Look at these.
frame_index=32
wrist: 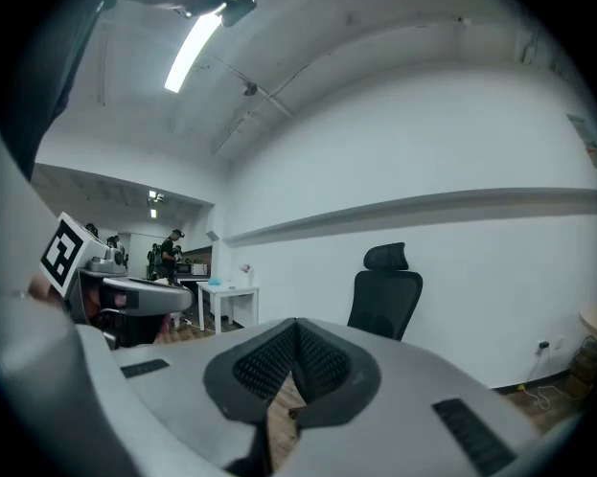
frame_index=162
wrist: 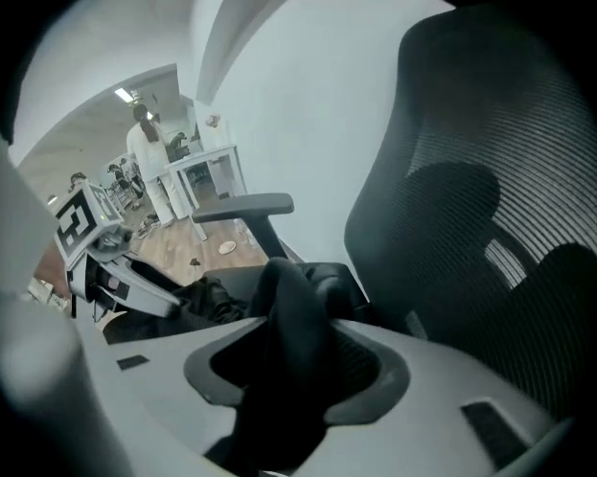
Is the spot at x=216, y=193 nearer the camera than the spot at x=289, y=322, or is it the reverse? the spot at x=289, y=322
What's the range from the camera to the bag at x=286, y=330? approx. 0.1 m
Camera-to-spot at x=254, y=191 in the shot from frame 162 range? approx. 1.1 m
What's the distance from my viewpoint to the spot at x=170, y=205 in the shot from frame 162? approx. 1.8 m
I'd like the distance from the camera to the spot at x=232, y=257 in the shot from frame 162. approx. 1.0 m
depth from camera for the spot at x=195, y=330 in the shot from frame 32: approx. 1.6 m
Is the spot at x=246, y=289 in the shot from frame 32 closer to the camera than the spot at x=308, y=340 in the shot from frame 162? nope
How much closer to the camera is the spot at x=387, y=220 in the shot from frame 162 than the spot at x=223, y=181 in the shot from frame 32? 2.4 m
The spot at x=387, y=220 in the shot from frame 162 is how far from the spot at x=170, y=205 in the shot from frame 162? approx. 2.7 m
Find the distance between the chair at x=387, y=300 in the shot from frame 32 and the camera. approx. 0.7 m
